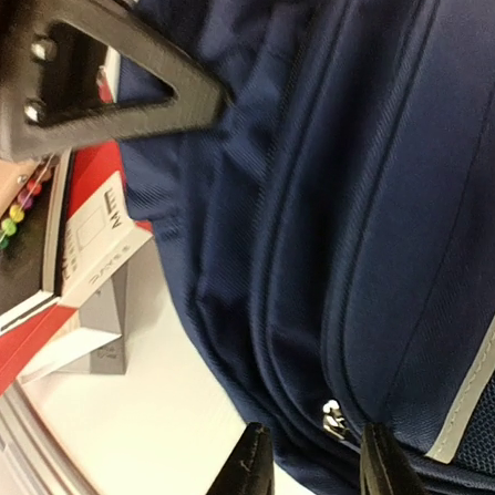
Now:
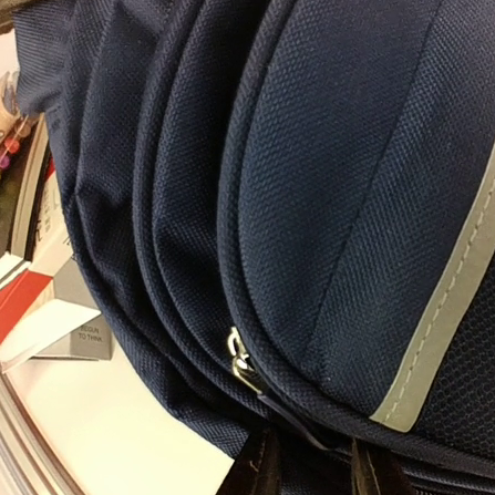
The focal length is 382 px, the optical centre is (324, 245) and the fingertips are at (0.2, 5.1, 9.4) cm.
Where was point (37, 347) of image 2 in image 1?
[56, 363]
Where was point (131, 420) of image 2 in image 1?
[145, 428]
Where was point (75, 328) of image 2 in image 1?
[95, 349]
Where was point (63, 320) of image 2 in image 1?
[85, 343]
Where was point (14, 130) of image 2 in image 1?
[37, 174]
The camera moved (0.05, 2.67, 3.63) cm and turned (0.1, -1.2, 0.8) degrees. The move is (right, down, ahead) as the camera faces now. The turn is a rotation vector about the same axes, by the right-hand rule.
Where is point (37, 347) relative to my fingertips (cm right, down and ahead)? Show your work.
In image 1: (56, 363)
Lens distortion: too large to triangulate
Depth by eye ≈ 22.8 cm
Right of the camera ≈ -22.0 cm
Down from the camera ≈ 7.8 cm
Offset = (right, down, depth) - fingertips = (-22.0, 7.8, 22.8) - (0.2, 5.1, 9.4) = (-22.2, 2.7, 13.4) cm
Between the fingers? no
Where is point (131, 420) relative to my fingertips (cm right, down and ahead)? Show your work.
In image 1: (145, 428)
Lens distortion: significant, but it mostly cancels in the depth
Without the rotation = (145, 428) rotated by (-0.1, 1.2, -0.8) degrees = (157, 429)
Parallax in x = 157 - 131 = 26 px
Pixels from centre = 157 - 324 = -167 px
Depth = (focal length × move right - pixels from centre × move ahead) / parallax = (382 × 0.05 - (-167) × 3.63) / 26 = (19.1 - (-606.21)) / 26 = 625.31 / 26 = 24.1 cm
Right of the camera ≈ -14.5 cm
Down from the camera ≈ 13.1 cm
Offset = (right, down, depth) - fingertips = (-14.5, 13.1, 24.1) - (0.2, 5.1, 9.4) = (-14.7, 8.0, 14.7) cm
Between the fingers? no
